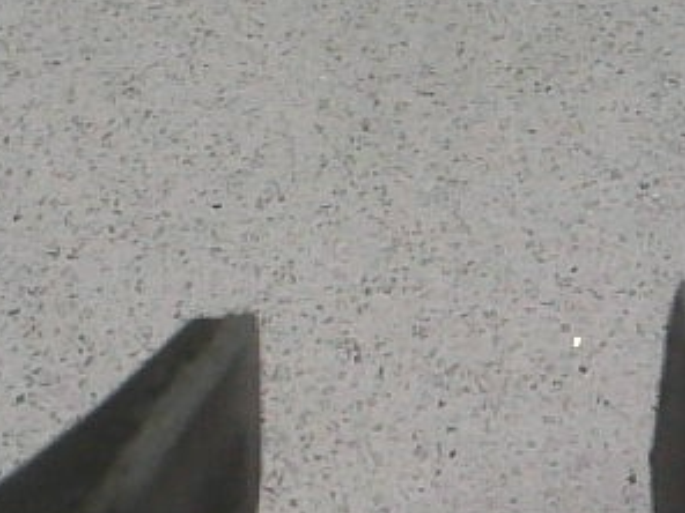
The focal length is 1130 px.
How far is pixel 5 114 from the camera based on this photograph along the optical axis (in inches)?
15.94

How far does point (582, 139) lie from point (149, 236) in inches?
5.57

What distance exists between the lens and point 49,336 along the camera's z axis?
1.161 ft

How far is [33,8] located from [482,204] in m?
0.193

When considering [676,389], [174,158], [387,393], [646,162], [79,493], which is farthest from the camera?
[174,158]

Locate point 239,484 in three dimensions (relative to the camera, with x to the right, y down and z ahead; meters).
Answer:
(-0.009, 0.021, 0.111)

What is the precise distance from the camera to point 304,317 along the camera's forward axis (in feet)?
1.127

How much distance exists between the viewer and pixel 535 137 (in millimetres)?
365

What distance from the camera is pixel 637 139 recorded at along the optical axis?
358mm

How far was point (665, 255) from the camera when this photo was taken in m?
0.335

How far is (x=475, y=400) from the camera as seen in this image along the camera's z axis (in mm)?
321

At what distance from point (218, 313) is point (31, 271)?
0.208ft

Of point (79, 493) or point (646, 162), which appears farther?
point (646, 162)

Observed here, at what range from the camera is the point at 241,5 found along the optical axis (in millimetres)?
416

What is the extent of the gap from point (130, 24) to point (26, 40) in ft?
0.125

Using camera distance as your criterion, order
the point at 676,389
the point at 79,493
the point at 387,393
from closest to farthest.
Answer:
the point at 79,493 → the point at 676,389 → the point at 387,393

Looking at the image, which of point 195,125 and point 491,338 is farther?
point 195,125

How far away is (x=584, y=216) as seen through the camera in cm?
34.7

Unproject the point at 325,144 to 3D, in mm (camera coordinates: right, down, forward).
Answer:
(-6, -37, 376)

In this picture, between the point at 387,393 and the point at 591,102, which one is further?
the point at 591,102

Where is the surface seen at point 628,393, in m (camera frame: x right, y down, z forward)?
(0.079, 0.038, 0.315)

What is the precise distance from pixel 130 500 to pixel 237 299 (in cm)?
26.6
